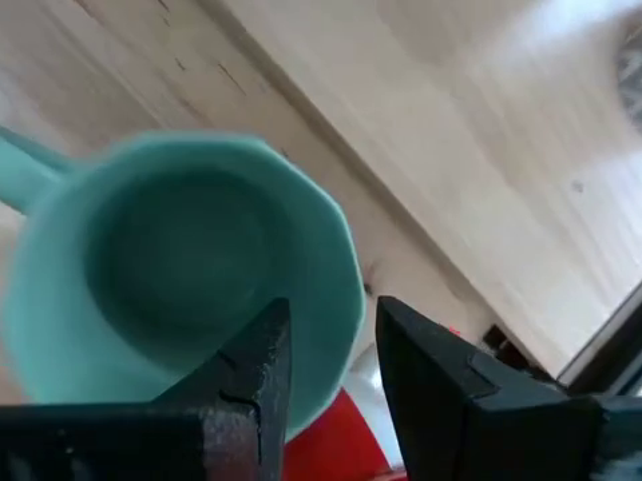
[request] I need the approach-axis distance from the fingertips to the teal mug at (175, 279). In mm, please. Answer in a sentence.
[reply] The teal mug at (175, 279) lies ahead of the gripper tips, along the gripper axis, by 57 mm.
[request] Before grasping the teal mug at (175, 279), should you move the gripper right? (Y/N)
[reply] N
